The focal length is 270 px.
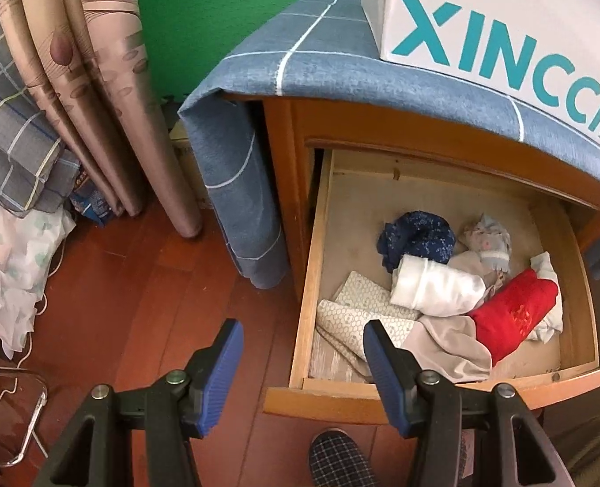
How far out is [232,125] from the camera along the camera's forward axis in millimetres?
176

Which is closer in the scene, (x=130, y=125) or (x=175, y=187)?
(x=130, y=125)

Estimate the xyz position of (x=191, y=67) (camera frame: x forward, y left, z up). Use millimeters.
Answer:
(529, 267, 434)

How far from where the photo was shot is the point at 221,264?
2.015ft

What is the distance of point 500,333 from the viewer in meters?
0.21

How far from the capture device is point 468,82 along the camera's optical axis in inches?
4.34

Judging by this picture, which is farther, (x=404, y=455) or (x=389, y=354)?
(x=404, y=455)

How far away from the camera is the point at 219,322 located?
0.54 m

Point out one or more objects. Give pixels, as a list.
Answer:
- drawer (494, 387)

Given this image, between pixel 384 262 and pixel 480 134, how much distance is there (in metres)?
0.18

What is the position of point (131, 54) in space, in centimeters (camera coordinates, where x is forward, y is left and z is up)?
(27.1, 24.9, 28.2)

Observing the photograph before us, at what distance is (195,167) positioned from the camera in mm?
563

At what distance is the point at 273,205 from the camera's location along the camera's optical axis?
0.28 meters

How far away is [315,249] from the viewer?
0.797 feet

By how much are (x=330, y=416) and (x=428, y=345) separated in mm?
150

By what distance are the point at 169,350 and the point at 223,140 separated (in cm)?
51.7

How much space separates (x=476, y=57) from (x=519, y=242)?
1.061 feet

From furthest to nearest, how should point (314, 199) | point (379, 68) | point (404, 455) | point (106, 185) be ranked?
1. point (106, 185)
2. point (404, 455)
3. point (314, 199)
4. point (379, 68)
